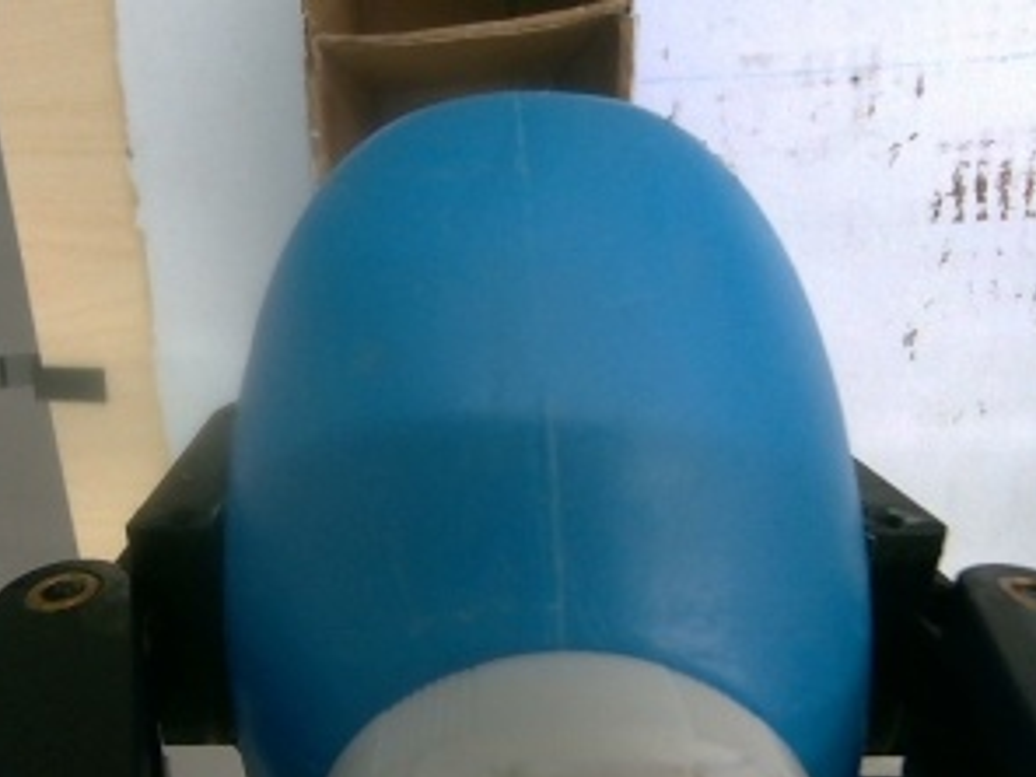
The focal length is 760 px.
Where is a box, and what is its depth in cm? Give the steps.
Pixel: (470, 43)
Endpoints: (309, 84), (628, 84)
Span in the image = 628 − 309 = 319 px
True span ≈ 9.8 cm
Depth = focal length × true span ÷ span in the image = 760 × 9.8 ÷ 319 = 23.3 cm
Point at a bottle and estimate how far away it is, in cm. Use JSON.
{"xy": [547, 404], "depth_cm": 6.4}
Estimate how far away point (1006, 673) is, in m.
0.062
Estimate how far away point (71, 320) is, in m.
0.450
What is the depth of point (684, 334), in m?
0.067
